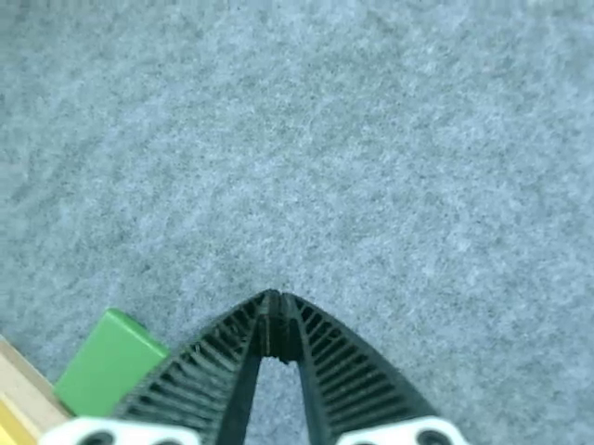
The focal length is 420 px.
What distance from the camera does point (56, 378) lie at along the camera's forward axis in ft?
0.529

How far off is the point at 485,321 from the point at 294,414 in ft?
0.230

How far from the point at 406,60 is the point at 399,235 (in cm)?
7.0

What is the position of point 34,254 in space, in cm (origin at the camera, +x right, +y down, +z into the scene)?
(-11.5, 1.3, 17.7)

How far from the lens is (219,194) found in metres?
0.165

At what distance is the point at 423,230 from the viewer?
0.148 m

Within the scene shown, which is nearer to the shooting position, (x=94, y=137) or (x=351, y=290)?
(x=351, y=290)

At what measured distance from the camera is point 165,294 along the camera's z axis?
159mm

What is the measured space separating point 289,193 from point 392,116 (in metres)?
0.049

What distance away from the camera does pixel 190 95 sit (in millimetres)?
181

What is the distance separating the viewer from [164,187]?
171 millimetres

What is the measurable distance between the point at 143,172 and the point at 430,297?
0.124 m

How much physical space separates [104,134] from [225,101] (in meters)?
0.056

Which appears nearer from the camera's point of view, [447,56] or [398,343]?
[398,343]

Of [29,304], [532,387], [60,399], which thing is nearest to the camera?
[532,387]

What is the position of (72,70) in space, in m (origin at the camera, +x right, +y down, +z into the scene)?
(-0.111, -0.072, 0.199)

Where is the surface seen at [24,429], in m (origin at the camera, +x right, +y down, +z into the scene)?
(-0.102, 0.075, 0.150)

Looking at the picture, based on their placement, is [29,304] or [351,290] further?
[29,304]

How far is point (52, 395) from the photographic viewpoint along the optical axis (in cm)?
15.6

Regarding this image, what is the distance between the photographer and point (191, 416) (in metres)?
0.082

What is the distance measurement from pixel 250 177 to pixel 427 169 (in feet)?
0.222

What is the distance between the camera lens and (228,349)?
0.333 feet

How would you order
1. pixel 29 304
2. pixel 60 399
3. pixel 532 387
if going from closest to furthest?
1. pixel 532 387
2. pixel 60 399
3. pixel 29 304
